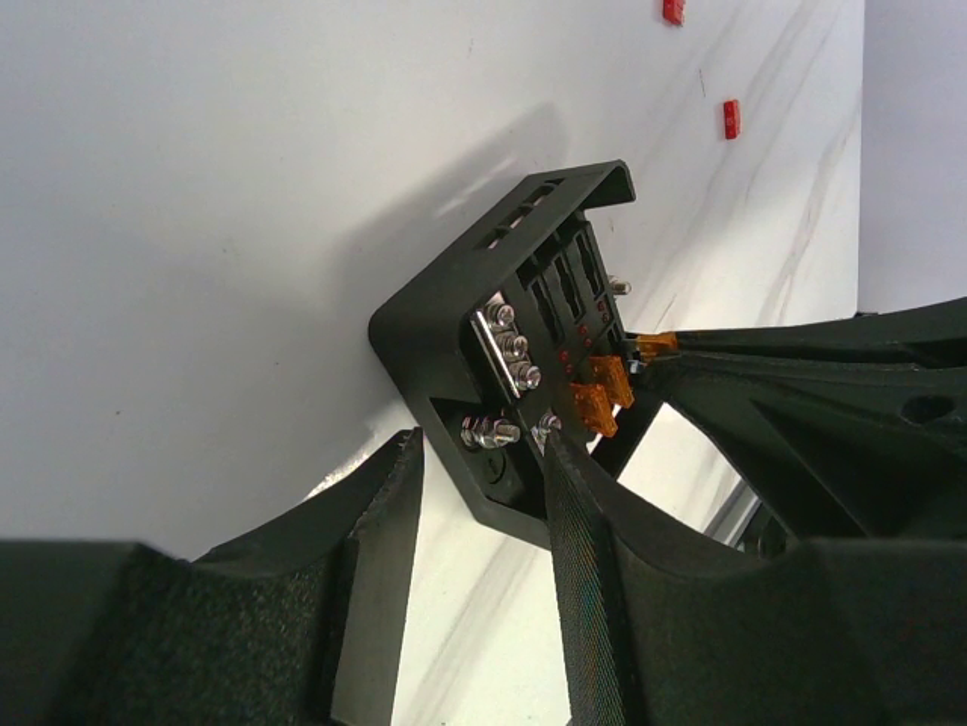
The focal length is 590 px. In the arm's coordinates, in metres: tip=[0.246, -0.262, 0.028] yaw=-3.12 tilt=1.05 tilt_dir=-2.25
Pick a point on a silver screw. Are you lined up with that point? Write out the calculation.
Silver screw: at (525, 374)
Where the gripper would land if it went straight down: (435, 430)
Gap right in the picture ≈ 0.019 m
Gap up in the picture ≈ 0.014 m
Picture right, in the arm's axes = (cos(yaw), sin(yaw)) = (cos(-3.12), sin(-3.12)) = (-1.000, -0.022)
Picture up, in the arm's axes = (-sin(yaw), cos(yaw)) = (0.022, -1.000)
Move = gap right × picture right + gap up × picture up = 0.019 × (-1.000, -0.022) + 0.014 × (0.022, -1.000) = (-0.019, -0.014) m
Target = tip + move = (0.246, -0.262) + (-0.019, -0.014) = (0.227, -0.276) m
Distance to move = √((-0.019)² + (-0.014)²) = 0.024 m
Lined up (within 0.02 m)? 0.024 ≥ 0.02, so no
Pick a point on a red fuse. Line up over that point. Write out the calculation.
Red fuse: at (733, 120)
Where the gripper would land if it went straight down: (435, 430)
Gap right in the picture ≈ 0.225 m
Gap up in the picture ≈ 0.119 m
Picture right, in the arm's axes = (cos(yaw), sin(yaw)) = (cos(-3.12), sin(-3.12)) = (-1.000, -0.022)
Picture up, in the arm's axes = (-sin(yaw), cos(yaw)) = (0.022, -1.000)
Move = gap right × picture right + gap up × picture up = 0.225 × (-1.000, -0.022) + 0.119 × (0.022, -1.000) = (-0.222, -0.124) m
Target = tip + move = (0.246, -0.262) + (-0.222, -0.124) = (0.024, -0.386) m
Distance to move = √((-0.222)² + (-0.124)²) = 0.254 m
Already lined up (within 0.02 m)? 0.254 ≥ 0.02, so no
